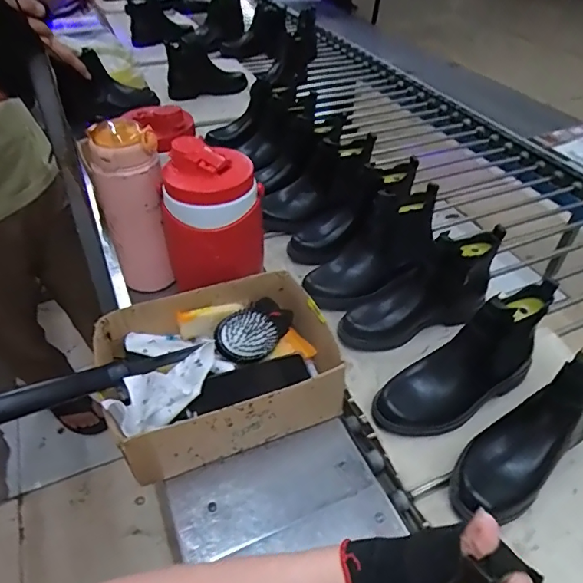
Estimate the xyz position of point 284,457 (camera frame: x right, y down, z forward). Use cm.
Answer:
(-0.9, 20.6, 60.6)

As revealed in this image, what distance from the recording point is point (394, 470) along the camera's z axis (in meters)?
0.63

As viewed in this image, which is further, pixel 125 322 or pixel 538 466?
pixel 125 322

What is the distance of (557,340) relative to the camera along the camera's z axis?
2.551 feet

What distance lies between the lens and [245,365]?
636mm

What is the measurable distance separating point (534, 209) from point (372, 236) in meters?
0.48

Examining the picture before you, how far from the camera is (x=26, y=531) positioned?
129.0cm

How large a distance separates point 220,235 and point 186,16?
1698 mm

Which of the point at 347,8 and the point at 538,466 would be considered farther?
the point at 347,8

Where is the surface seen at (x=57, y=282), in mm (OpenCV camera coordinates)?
(-649, -24, 1354)

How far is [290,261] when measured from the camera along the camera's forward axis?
91.0 centimetres

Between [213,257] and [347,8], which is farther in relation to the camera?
[347,8]

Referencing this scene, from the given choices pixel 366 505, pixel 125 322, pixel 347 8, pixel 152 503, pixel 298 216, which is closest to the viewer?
pixel 366 505

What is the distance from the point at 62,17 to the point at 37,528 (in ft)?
5.40

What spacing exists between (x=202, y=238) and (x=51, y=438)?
1025 millimetres

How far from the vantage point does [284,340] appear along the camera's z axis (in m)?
0.67

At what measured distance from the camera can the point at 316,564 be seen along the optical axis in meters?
0.34

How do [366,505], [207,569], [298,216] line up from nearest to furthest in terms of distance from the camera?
[207,569], [366,505], [298,216]

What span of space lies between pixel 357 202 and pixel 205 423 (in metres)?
0.52

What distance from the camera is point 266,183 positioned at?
1.03m

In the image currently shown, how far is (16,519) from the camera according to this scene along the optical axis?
1294mm

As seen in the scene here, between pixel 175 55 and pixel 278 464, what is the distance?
1280 millimetres

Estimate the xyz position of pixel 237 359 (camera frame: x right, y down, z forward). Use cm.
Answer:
(-7.0, 8.8, 63.5)
